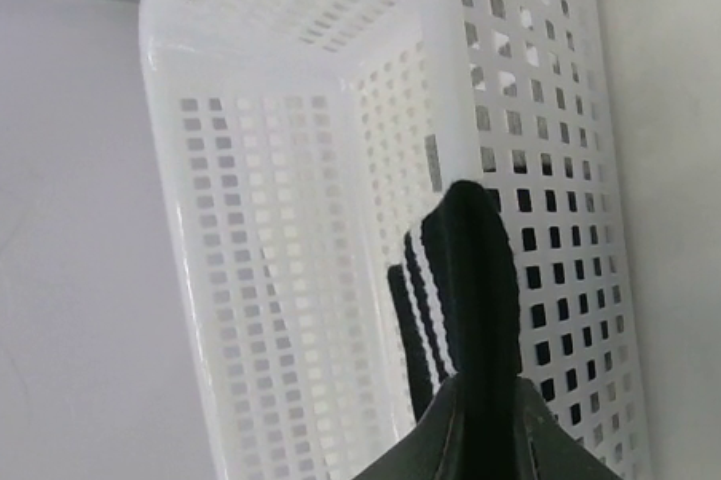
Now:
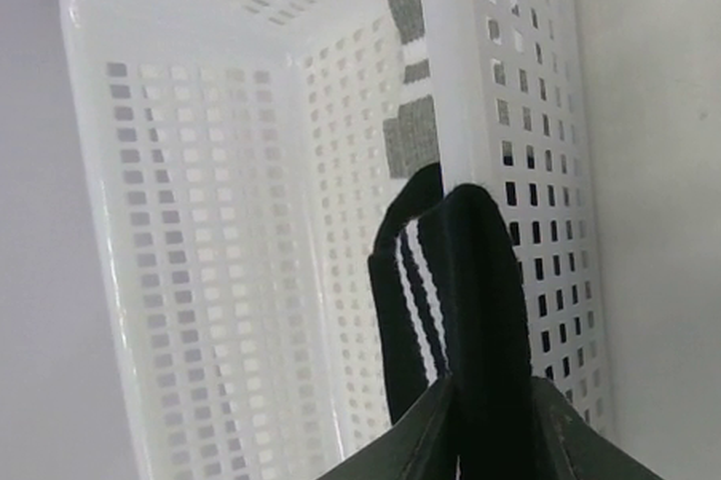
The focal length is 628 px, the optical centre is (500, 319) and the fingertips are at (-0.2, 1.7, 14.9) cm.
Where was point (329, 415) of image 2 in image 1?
[388, 420]
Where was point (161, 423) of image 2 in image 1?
[235, 428]
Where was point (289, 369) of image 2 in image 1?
[350, 376]
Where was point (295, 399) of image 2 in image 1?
[357, 405]
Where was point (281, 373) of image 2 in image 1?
[343, 381]
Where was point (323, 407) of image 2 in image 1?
[382, 412]
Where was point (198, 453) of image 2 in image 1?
[268, 456]
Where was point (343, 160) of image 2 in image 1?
[395, 175]
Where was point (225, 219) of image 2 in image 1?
[288, 236]
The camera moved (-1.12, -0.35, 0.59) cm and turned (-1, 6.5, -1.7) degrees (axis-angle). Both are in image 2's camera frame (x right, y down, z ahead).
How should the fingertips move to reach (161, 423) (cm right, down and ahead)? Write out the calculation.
Match in image 1: (235, 428)
Lens distortion: small
With the camera's turn undone = (235, 428) rotated by (1, -6.5, 1.7) degrees = (144, 413)
Shift in x = 144 − 161 = -17 px
Pixels from centre = 144 − 500 = -356 px
Depth = (focal length × move right − pixels from centre × move ahead) ÷ shift = (628 × (-1.12) − (-356) × 0.59) ÷ (-17) = (-703.36 − (-210.04)) ÷ (-17) = -493.32 ÷ (-17) = 29.0 cm
Right of the camera = (x − centre x) × depth ÷ focal length = (161 − 500) × 29.0 ÷ 628 = -15.7 cm
Down from the camera = (y − centre y) × depth ÷ focal length = (423 − 319) × 29.0 ÷ 628 = 4.8 cm
From the fingertips = (right, down, depth) − fingertips = (-15.7, 4.8, 29.0) − (-0.2, 1.7, 14.9) = (-15.5, 3.1, 14.1) cm
Between the fingers? no
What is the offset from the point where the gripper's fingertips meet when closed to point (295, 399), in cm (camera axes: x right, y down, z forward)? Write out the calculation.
Match in image 1: (357, 405)
Lens distortion: small
With the camera's turn undone = (357, 405) rotated by (1, -6.5, 1.7) degrees = (278, 391)
Shift in x = 278 − 295 = -17 px
Pixels from centre = 278 − 500 = -222 px
Depth = (focal length × move right − pixels from centre × move ahead) ÷ shift = (628 × (-1.12) − (-222) × 0.59) ÷ (-17) = (-703.36 − (-130.98)) ÷ (-17) = -572.38 ÷ (-17) = 33.7 cm
Right of the camera = (x − centre x) × depth ÷ focal length = (295 − 500) × 33.7 ÷ 628 = -11.0 cm
Down from the camera = (y − centre y) × depth ÷ focal length = (399 − 319) × 33.7 ÷ 628 = 4.3 cm
From the fingertips = (right, down, depth) − fingertips = (-11.0, 4.3, 33.7) − (-0.2, 1.7, 14.9) = (-10.8, 2.6, 18.8) cm
Between the fingers? no
